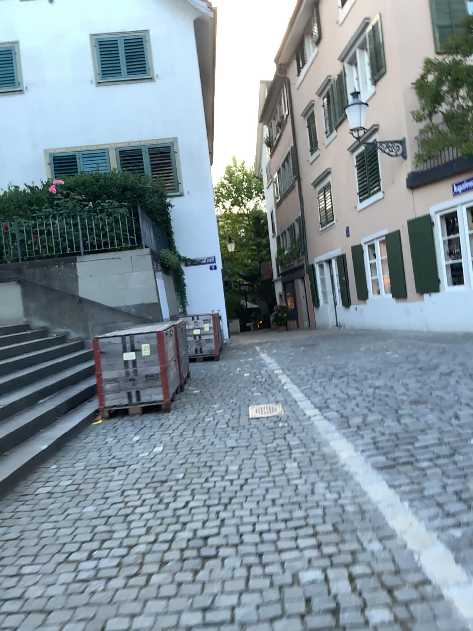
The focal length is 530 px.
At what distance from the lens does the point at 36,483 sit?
3891mm

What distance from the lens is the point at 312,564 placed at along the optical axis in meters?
2.47

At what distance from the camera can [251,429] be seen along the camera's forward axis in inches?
193

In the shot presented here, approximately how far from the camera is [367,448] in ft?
13.2

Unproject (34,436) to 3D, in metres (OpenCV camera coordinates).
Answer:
(-1.80, 1.14, 4.71)

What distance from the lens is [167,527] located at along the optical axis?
9.86ft

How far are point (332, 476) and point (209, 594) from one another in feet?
4.86

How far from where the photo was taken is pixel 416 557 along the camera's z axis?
242 centimetres

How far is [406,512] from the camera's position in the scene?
9.45ft

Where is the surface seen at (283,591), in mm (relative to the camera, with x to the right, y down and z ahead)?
(207, 1221, 2271)

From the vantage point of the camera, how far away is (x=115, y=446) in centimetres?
470

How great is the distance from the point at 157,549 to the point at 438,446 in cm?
220

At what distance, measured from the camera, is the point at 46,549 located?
285cm

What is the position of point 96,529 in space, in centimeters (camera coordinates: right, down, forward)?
(-81, 128, 306)
